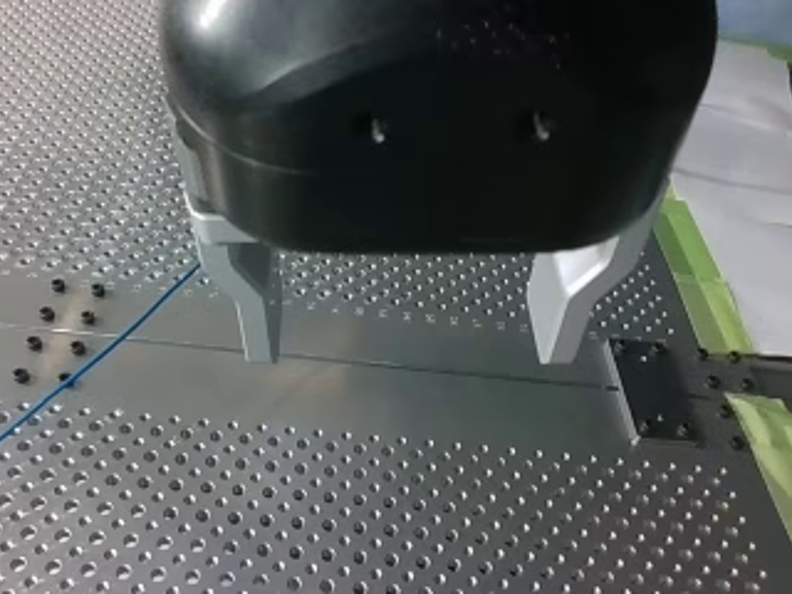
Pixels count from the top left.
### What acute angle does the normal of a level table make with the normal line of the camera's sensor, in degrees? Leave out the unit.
47

